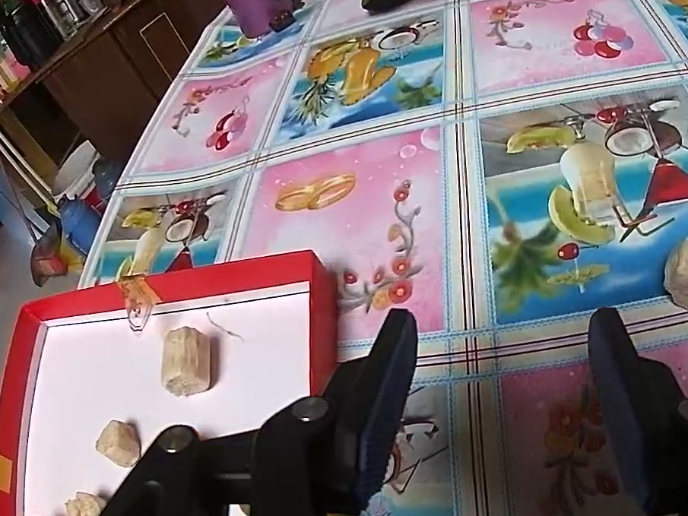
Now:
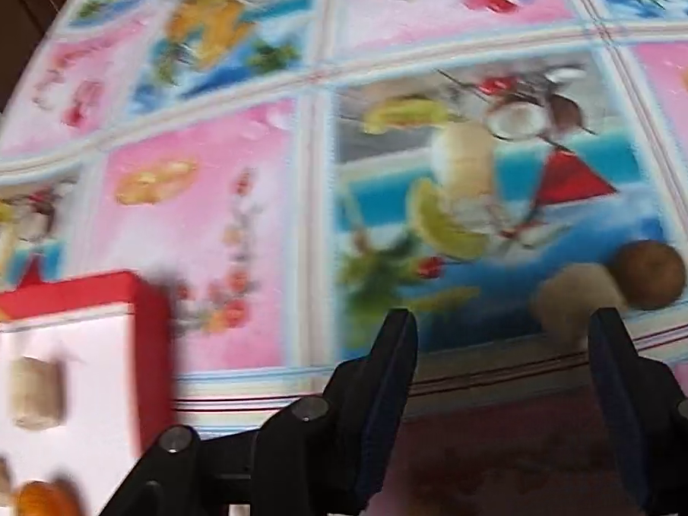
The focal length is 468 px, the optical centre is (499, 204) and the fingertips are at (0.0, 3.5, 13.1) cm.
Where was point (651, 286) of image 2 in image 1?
out of view
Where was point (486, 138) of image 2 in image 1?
[605, 155]
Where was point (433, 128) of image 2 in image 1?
[562, 148]
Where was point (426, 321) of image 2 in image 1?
[564, 291]
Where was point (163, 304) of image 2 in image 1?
[332, 286]
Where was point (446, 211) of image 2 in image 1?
[579, 210]
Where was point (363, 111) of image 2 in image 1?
[503, 136]
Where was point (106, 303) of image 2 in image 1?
[284, 283]
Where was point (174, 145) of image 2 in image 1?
[329, 163]
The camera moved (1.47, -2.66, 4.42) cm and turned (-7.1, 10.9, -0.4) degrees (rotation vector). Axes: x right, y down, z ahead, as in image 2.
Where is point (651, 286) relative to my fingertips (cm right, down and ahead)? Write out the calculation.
Match in image 1: out of view, so can't triangulate
Depth by eye ≈ 13.8 cm
Right of the camera ≈ 4.7 cm
Down from the camera ≈ 2.5 cm
Offset = (right, down, depth) - fingertips = (4.7, 2.5, 13.8) - (0.0, 3.5, 13.1) = (4.7, -1.0, 0.7) cm
If I closed now, would that point be between the fingertips? maybe
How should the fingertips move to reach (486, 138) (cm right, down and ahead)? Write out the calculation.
Match in image 1: (605, 155)
Lens distortion: small
Corrected for the turn = (605, 155) rotated by (7.1, -10.9, 0.4) degrees = (516, 98)
Disparity in y = 98 - 138 = -40 px
Pixels from centre = 98 - 204 = -106 px
Depth = (focal length * move down - pixels from centre * move ahead) / disparity = (468 * (-2.66) - (-106) * 4.42) / (-40) = (-1244.88 - (-468.52)) / (-40) = -776.36 / (-40) = 19.4 cm
Right of the camera = (x - centre x) * depth / focal length = (486 - 499) * 19.4 / 468 = -0.5 cm
Down from the camera = (y - centre y) * depth / focal length = (138 - 204) * 19.4 / 468 = -2.7 cm
Offset = (right, down, depth) - fingertips = (-0.5, -2.7, 19.4) - (0.0, 3.5, 13.1) = (-0.5, -6.2, 6.3) cm
If I closed now, would that point be between the fingertips? no
